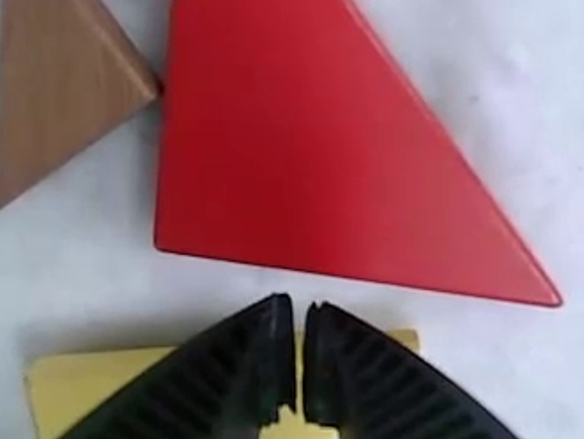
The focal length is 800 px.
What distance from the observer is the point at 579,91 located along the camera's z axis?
0.391ft

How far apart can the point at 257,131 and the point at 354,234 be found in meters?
0.022

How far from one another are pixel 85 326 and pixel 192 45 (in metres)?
0.055

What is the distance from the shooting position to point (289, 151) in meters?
0.119

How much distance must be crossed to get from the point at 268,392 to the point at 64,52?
0.186 ft

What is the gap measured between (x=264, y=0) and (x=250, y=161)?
0.078 ft

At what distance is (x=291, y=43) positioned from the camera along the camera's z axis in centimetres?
11.3

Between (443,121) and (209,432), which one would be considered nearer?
(209,432)

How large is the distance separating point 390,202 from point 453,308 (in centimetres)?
2.5

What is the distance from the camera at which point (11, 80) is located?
119 mm

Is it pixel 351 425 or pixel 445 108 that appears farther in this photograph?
pixel 445 108

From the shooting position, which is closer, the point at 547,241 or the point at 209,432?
the point at 209,432

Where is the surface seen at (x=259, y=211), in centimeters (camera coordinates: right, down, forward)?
(-0.5, -0.1, 12.3)

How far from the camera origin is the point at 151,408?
103mm

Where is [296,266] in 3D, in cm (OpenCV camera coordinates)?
(0.1, 0.7, 12.6)

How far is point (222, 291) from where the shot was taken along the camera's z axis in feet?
0.447

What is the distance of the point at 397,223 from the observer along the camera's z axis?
0.402 feet

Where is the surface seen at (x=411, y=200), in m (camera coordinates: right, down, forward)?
(0.018, -0.003, 0.121)

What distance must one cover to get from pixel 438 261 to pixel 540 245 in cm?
1.8

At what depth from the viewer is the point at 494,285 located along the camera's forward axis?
125mm

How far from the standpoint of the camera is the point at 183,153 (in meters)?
0.121
